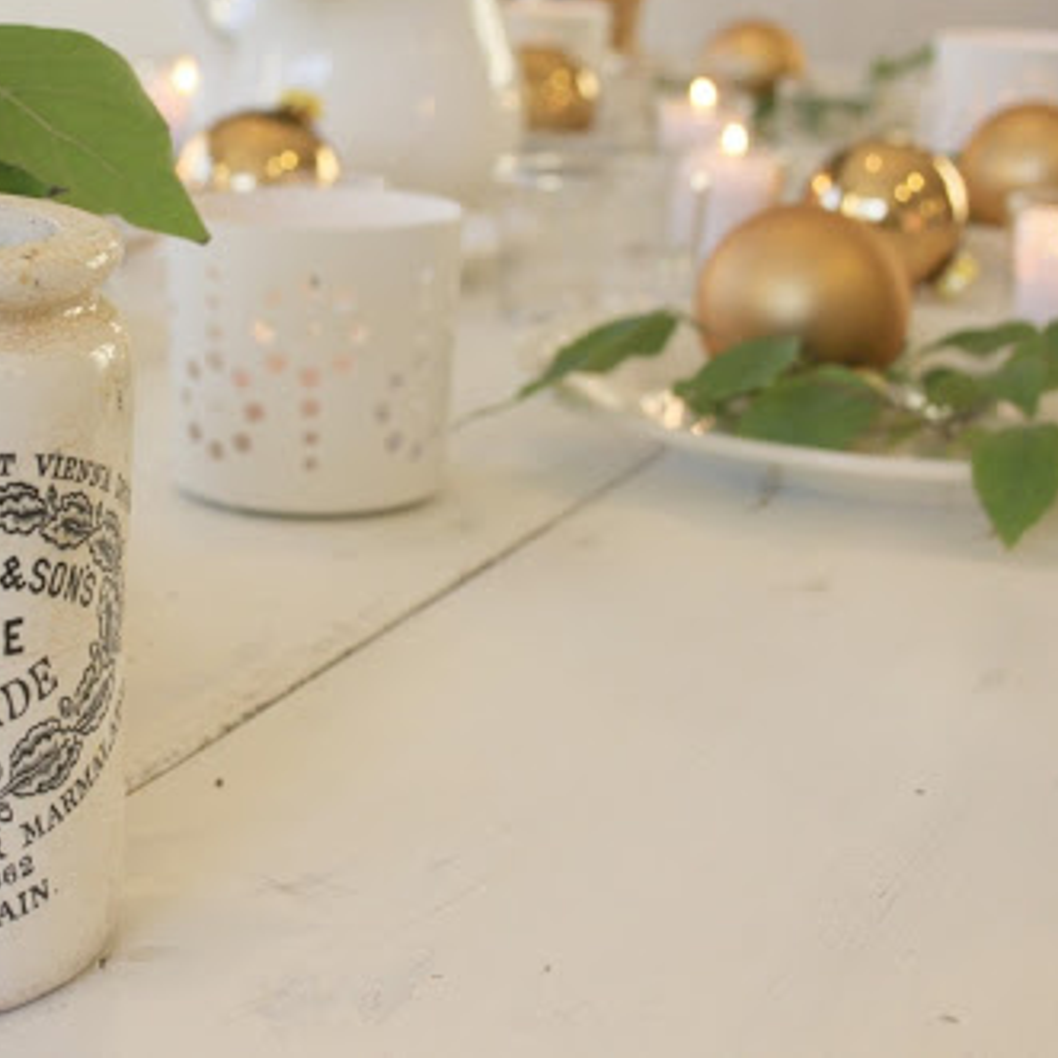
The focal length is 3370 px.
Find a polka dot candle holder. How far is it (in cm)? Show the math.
Position in the image: (314, 350)
Edge pixels: (276, 513), (353, 190)
Size in pixels = √((353 − 276)² + (513 − 190)²) = 332 px
True size ≈ 8.0 cm
Depth = focal length × true size ÷ size in pixels = 3370 × 8.0 ÷ 332 = 81.2 cm
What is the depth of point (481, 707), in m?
0.698
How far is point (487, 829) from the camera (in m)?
0.642
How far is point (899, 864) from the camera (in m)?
0.633
